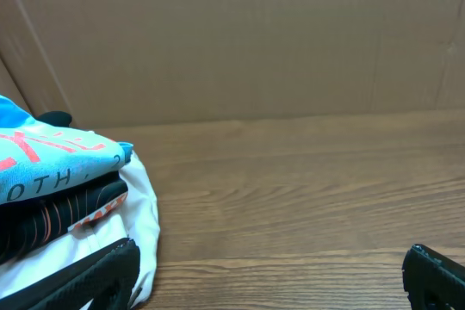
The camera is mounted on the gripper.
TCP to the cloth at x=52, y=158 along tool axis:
5 in
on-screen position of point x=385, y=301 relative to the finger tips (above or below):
below
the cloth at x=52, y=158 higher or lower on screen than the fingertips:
higher
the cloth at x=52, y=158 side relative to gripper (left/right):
left
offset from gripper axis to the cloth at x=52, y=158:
7 in to the left and 1 in down
